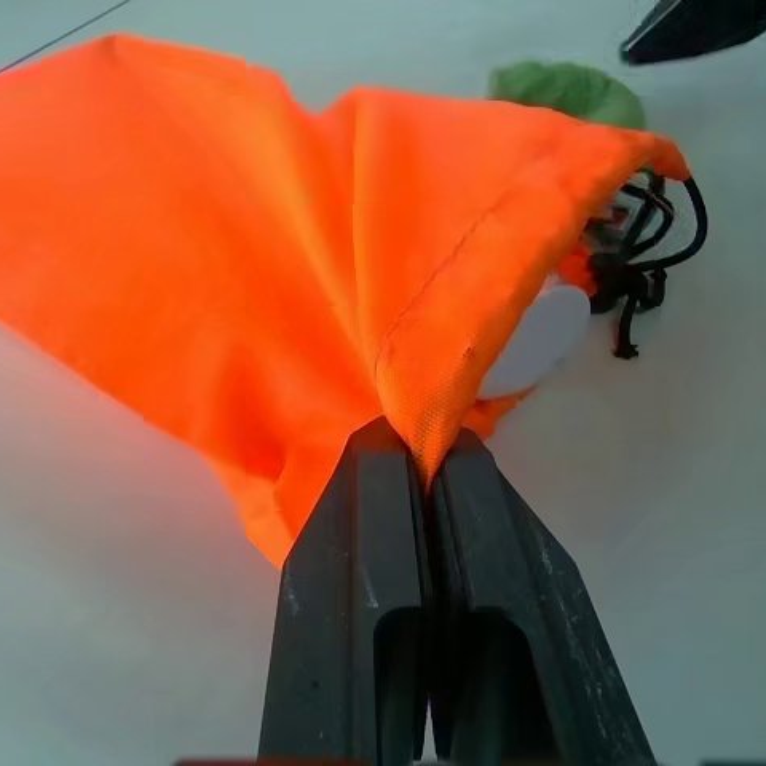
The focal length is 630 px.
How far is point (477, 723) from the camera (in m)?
0.065
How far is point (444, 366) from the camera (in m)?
0.086
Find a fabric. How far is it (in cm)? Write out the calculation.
Pixel: (588, 94)
Edge pixels: (495, 72), (640, 106)
Size in pixels = sqrt((640 - 495)^2 + (106 - 72)^2) = 149 px
True size ≈ 4.8 cm
Distance from the camera = focal length * true size / size in pixels = 630 * 4.8 / 149 = 20.3 cm
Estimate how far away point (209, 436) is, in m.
0.126
